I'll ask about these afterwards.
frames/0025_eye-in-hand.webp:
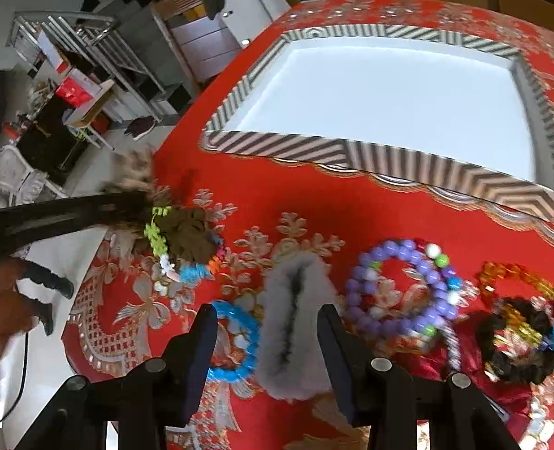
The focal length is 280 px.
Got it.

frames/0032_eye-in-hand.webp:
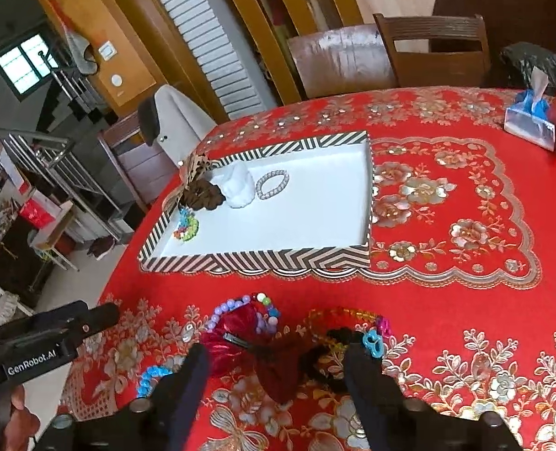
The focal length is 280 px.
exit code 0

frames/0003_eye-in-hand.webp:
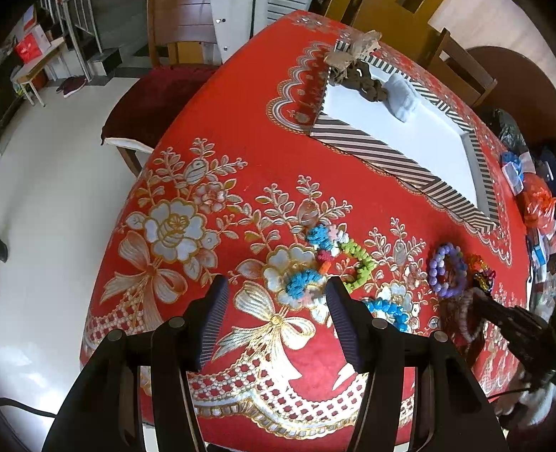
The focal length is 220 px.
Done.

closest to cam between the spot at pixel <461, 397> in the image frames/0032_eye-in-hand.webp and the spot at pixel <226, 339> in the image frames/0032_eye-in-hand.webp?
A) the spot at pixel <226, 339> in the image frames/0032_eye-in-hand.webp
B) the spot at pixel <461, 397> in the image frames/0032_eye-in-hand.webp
B
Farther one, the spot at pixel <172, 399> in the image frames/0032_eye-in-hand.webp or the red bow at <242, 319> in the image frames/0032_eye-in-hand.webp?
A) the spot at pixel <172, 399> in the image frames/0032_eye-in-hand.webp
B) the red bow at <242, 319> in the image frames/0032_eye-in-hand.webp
B
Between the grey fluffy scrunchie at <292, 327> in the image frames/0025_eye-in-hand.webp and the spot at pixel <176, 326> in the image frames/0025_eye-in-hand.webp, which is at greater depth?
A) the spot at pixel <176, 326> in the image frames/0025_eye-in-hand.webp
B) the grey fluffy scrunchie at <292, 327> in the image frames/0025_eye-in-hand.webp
A
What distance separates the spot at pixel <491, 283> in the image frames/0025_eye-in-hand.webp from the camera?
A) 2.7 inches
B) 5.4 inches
B
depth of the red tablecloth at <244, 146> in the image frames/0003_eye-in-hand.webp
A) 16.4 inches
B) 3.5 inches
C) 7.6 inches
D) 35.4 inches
C
